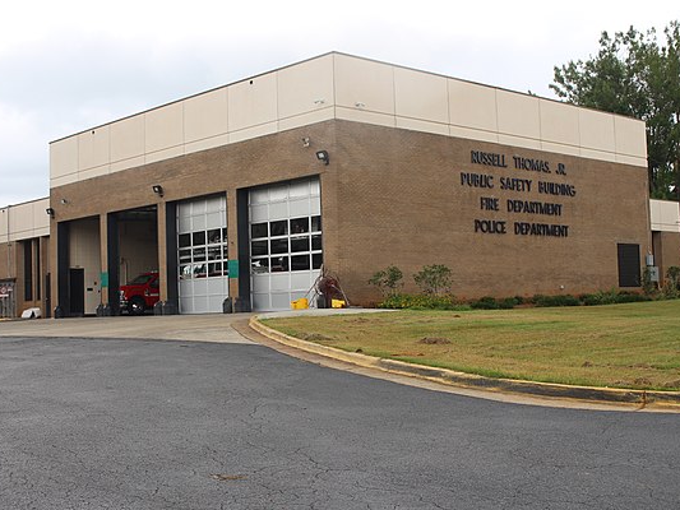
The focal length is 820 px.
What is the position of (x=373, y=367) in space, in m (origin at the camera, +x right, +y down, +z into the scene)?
(0.53, 1.79, 12.93)

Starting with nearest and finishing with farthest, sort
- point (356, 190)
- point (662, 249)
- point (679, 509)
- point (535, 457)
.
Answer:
point (679, 509) → point (535, 457) → point (356, 190) → point (662, 249)

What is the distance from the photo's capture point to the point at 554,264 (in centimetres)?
3648

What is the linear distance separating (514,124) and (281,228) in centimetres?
1144

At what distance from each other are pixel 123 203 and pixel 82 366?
1012 inches

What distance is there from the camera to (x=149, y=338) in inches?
751

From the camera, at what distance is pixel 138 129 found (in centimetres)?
3724

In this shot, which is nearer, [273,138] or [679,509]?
[679,509]

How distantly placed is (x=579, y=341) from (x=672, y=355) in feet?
7.52

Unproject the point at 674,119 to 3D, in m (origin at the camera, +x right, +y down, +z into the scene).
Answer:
(25.66, -10.43, 62.58)

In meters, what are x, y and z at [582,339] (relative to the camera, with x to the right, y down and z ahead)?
(4.55, 1.59, 15.30)

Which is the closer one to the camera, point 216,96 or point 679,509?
point 679,509

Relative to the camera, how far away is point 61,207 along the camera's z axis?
138ft

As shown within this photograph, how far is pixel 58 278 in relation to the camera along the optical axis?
4224cm

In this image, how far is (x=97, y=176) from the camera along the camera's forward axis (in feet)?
130

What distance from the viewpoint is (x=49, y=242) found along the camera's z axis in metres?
47.4

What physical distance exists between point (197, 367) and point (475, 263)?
70.8 feet

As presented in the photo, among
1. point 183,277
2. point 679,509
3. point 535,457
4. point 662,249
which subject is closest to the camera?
point 679,509

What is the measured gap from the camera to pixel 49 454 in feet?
23.0

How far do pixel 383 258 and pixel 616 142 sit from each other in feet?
56.6

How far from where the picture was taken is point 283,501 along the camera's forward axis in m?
5.60

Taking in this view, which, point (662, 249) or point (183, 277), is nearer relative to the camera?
point (183, 277)

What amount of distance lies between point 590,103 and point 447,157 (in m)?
36.6
